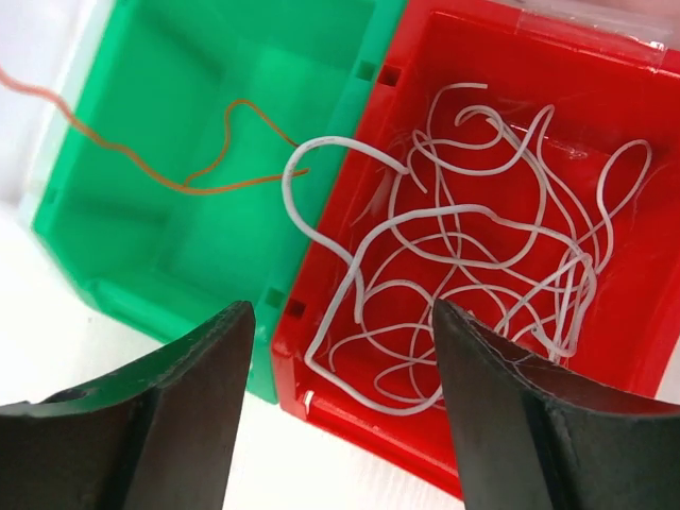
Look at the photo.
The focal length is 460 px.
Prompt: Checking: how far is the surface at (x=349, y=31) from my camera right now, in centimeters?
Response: 21 centimeters.

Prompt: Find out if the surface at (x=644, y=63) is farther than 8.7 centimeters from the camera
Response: Yes.

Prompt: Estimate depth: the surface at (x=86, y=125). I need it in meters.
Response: 0.20 meters.

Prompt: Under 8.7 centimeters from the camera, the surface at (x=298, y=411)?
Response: No.

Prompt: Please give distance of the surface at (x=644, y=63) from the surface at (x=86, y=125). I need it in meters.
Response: 0.21 meters.

